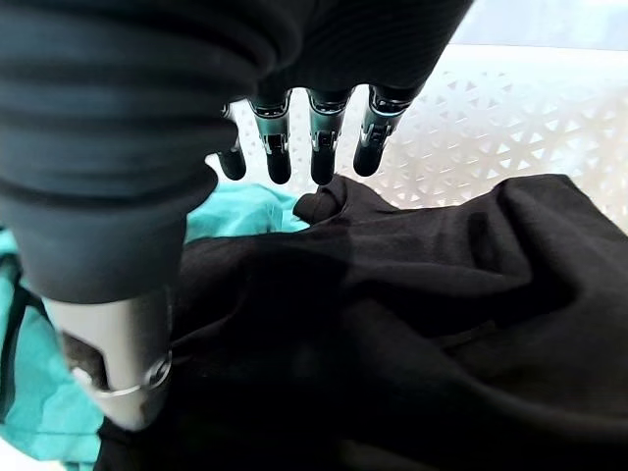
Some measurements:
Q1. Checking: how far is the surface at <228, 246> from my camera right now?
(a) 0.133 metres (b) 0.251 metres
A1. a

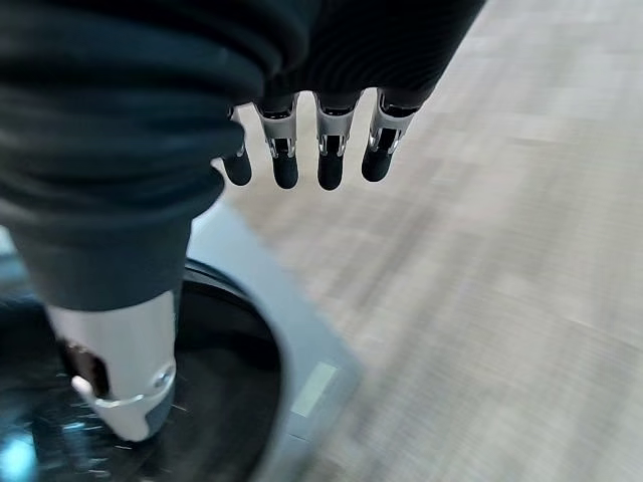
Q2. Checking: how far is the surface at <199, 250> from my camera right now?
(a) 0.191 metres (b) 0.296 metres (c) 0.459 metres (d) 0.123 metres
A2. b

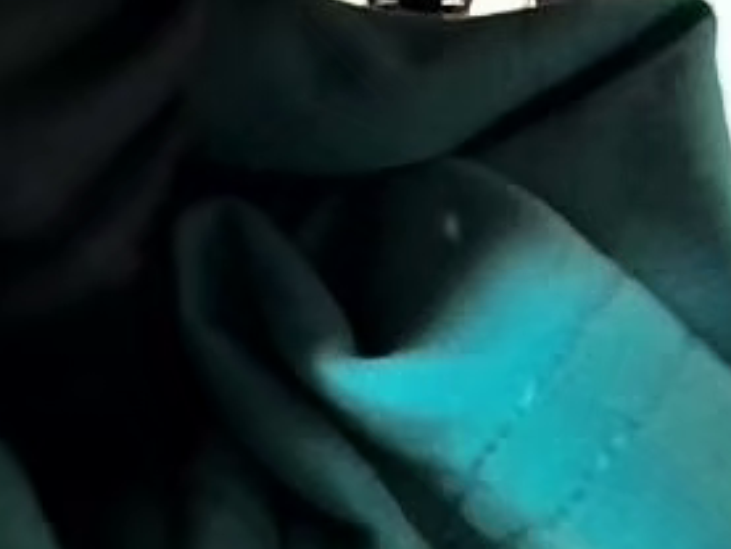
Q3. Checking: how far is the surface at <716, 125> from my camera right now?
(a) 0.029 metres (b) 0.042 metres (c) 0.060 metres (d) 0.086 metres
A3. d

